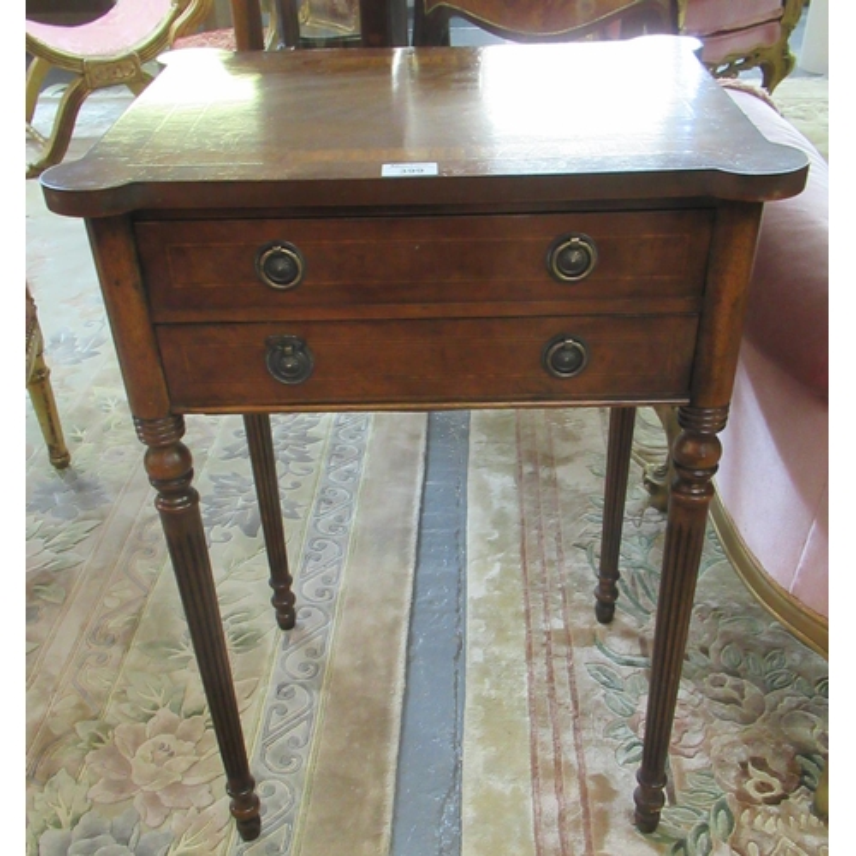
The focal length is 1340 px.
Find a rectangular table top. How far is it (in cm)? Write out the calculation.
Pixel: (428, 129)
Edge pixels: (43, 175), (803, 154)
Apparent span = sqrt((803 - 43)^2 + (175 - 154)^2) = 760 px
True span ≈ 50.0 cm
Distance = focal length * true span / apparent span = 1340 * 50.0 / 760 = 88.2 cm
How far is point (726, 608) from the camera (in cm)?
128.1
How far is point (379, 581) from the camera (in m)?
1.324
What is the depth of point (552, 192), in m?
0.815
